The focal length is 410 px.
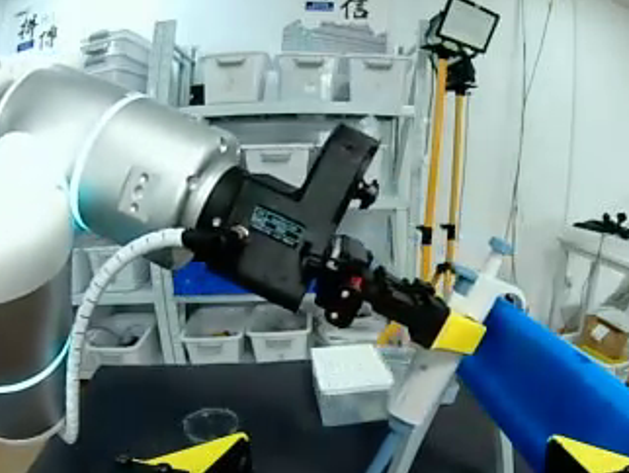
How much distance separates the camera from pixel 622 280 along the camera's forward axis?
8.272ft

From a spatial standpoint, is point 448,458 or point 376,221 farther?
point 376,221

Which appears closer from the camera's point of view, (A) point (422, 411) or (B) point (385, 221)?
(A) point (422, 411)

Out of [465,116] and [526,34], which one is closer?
[465,116]

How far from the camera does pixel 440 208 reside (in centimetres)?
233.1

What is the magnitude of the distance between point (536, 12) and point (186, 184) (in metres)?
2.886

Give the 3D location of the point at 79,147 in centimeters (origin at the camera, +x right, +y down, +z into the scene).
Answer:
(-14.2, -5.6, 21.4)

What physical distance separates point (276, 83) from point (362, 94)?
447 millimetres

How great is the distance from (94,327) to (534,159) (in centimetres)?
282.4

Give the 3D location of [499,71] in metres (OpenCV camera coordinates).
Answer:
(1.088, -1.078, 2.259)

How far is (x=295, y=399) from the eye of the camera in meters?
0.612

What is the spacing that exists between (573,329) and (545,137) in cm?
140.2

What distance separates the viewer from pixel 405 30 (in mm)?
2201

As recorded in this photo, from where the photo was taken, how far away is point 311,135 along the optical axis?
7.118 feet

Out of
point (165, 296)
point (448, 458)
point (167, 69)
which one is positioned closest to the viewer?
point (448, 458)

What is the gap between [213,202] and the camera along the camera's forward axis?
0.234 meters

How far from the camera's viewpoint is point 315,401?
1.992 ft

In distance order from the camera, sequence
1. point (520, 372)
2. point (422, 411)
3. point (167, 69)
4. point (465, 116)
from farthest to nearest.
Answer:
point (465, 116) > point (167, 69) > point (422, 411) > point (520, 372)

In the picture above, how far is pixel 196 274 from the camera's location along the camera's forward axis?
1.796 m

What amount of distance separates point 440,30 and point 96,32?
5.181 ft

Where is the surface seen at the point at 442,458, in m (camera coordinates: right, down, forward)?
(0.154, 0.280, 0.448)

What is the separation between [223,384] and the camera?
669 millimetres

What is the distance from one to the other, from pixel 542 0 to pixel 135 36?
2.475 meters
